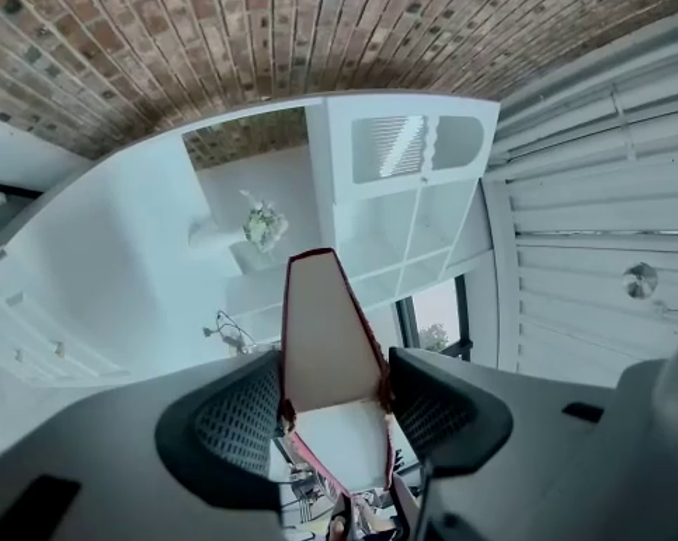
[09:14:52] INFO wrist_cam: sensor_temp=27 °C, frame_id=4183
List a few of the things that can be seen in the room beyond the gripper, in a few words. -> White cabinet, flowers, window, brick surface
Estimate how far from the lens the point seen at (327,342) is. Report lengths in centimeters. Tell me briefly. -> Approximately 10.5cm.
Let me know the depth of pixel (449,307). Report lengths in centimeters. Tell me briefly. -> 218.1cm or so.
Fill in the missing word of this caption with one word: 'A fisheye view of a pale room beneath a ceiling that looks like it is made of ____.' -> Brick
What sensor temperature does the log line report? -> The log line reports a sensor temperature of 27 °C.
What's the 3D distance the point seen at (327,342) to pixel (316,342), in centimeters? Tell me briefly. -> roughly 0.6cm
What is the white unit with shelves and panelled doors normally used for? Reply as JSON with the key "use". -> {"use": "storing and displaying things"}
